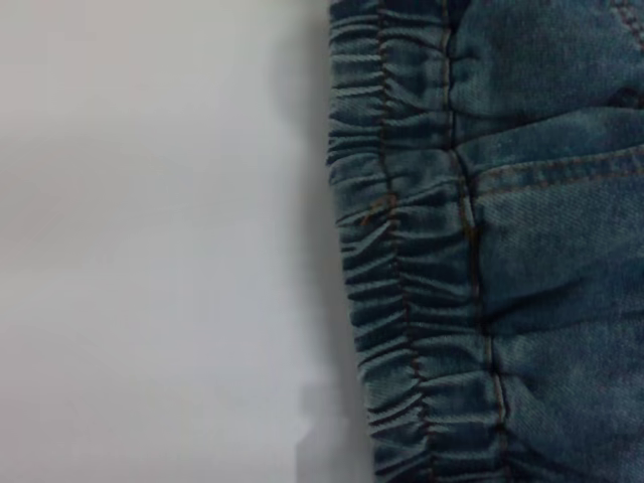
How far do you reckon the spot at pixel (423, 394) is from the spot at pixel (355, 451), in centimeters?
3.2 cm

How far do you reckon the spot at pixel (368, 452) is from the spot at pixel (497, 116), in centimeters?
13.0 cm

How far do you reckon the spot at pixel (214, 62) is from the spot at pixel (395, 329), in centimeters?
12.3 cm

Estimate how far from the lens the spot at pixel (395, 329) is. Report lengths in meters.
0.217 m

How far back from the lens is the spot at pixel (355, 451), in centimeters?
21.7 cm

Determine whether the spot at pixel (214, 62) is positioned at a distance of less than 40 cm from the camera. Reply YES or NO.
YES

